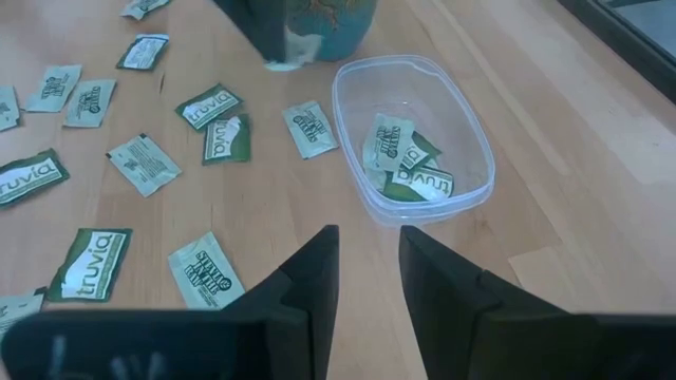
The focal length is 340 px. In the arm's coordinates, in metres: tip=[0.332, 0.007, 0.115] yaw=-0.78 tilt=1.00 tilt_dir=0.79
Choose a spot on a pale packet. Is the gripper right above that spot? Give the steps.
Pale packet: pixel (306, 119)
Going straight down, the gripper lands at: (356, 339)
Offset right in the image ≈ -0.039 m
Offset up in the image ≈ 0.182 m
Image right, in the arm's axes = (cos(yaw), sin(yaw)) = (cos(-0.78), sin(-0.78)) = (0.711, -0.703)
Image up, in the arm's axes = (-sin(yaw), cos(yaw)) = (0.703, 0.711)
Move = offset right × image right + offset up × image up = -0.039 × (0.711, -0.703) + 0.182 × (0.703, 0.711) = (0.100, 0.157) m
Target = tip + move = (0.332, 0.007) + (0.100, 0.157) = (0.432, 0.164) m
Distance to move = √(0.100² + 0.157²) = 0.186 m
Lined up (within 0.02 m)? 0.186 ≥ 0.02, so no
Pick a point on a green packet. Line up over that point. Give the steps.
Green packet: pixel (82, 283)
Going straight down, the gripper lands at: (356, 339)
Offset right in the image ≈ -0.179 m
Offset up in the image ≈ 0.032 m
Image right, in the arm's axes = (cos(yaw), sin(yaw)) = (cos(-0.78), sin(-0.78)) = (0.711, -0.703)
Image up, in the arm's axes = (-sin(yaw), cos(yaw)) = (0.703, 0.711)
Move = offset right × image right + offset up × image up = -0.179 × (0.711, -0.703) + 0.032 × (0.703, 0.711) = (-0.105, 0.149) m
Target = tip + move = (0.332, 0.007) + (-0.105, 0.149) = (0.227, 0.156) m
Distance to move = √((-0.105)² + 0.149²) = 0.182 m
Already lined up (within 0.02 m)? 0.182 ≥ 0.02, so no
